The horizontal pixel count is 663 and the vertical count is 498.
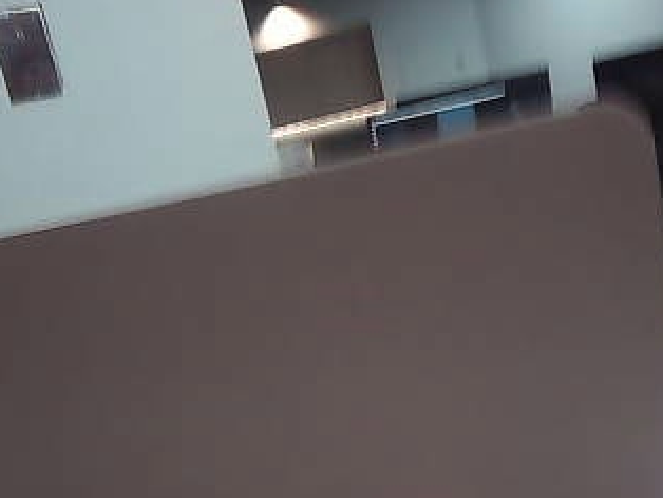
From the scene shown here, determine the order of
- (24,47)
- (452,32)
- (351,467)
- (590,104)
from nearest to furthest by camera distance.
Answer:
(590,104)
(351,467)
(24,47)
(452,32)

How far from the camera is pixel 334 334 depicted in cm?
74.1

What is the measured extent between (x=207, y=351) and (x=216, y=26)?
101.22 inches

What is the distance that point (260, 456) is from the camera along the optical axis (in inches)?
30.37

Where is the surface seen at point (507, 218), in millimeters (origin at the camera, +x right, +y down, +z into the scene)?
(128, -22, 701)

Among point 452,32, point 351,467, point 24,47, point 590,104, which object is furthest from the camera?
point 452,32

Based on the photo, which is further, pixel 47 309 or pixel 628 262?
pixel 47 309

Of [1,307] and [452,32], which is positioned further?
[452,32]

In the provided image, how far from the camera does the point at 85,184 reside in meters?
3.01

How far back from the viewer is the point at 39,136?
2.96 m

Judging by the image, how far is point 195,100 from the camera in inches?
124.65

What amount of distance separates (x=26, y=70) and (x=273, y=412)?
244.9 cm

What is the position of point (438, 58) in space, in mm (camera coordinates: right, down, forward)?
(527, -935, 4842)

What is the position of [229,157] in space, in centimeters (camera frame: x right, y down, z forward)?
(-33.5, -29.8, 320.7)

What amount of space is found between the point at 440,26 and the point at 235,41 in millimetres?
1847

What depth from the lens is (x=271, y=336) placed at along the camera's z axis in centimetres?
75.4

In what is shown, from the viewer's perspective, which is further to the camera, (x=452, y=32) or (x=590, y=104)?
(x=452, y=32)

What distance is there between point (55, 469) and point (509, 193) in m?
0.45

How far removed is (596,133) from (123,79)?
2.57 meters

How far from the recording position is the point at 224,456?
2.558 feet

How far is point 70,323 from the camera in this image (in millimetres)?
799

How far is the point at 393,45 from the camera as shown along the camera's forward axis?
491.5 cm

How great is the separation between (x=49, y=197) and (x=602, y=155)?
2.52 metres
